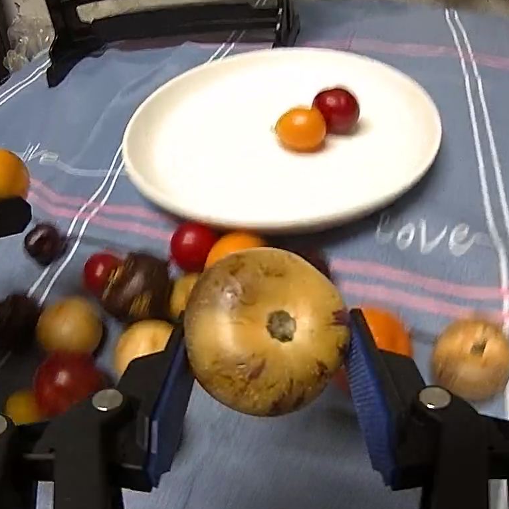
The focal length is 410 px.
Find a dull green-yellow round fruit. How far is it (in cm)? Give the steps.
Pixel: (265, 325)
Opposite edges: (196, 282), (328, 380)
Apparent size = √((328 - 196)² + (380 - 282)²) = 164 px
Physical size ≈ 4.1 cm
Distance from the camera = focal length × physical size / apparent size = 410 × 4.1 / 164 = 10.2 cm
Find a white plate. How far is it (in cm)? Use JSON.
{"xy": [203, 151], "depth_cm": 33.4}
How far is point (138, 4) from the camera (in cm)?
114.0
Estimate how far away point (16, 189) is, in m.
0.172
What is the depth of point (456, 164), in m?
0.293
